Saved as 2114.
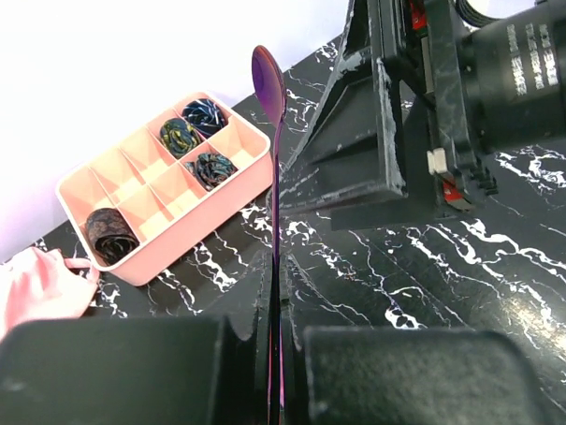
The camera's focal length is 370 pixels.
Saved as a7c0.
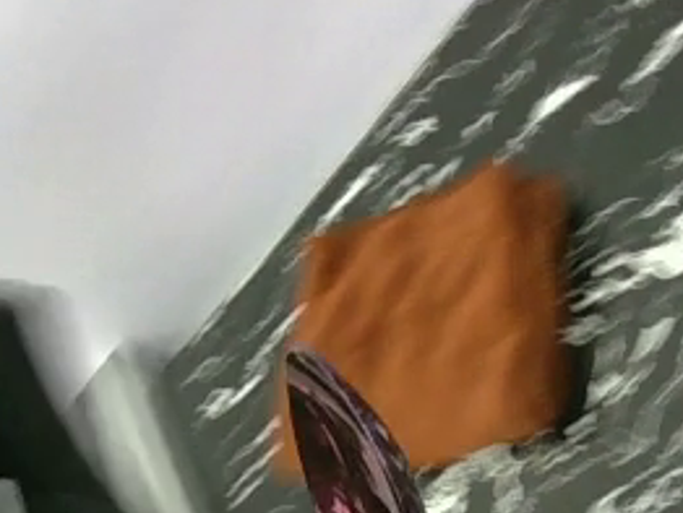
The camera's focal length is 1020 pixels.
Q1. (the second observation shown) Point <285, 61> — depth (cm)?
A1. 68.6 cm

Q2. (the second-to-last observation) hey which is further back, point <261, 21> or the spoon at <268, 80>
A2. Point <261, 21>

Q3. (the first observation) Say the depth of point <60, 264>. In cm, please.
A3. 57.7 cm

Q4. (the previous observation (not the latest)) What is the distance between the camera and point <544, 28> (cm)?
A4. 13.6 cm

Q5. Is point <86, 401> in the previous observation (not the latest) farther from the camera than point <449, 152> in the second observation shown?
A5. Nope

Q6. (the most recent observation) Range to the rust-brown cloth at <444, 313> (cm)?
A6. 51.6 cm

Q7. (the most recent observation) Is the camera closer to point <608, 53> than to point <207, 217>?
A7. Yep

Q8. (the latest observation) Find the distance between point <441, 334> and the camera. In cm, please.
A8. 51.3 cm

